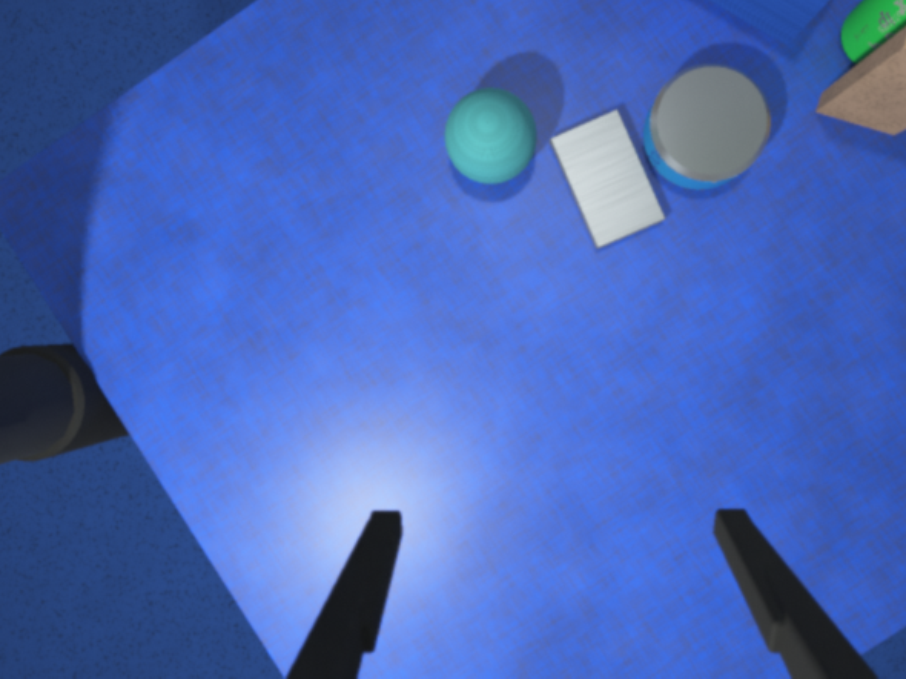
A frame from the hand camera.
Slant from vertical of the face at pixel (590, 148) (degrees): 90 degrees
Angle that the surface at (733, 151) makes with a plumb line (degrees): 90 degrees
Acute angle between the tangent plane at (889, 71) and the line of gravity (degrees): 0 degrees
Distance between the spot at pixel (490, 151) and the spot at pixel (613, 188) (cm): 10.3 cm
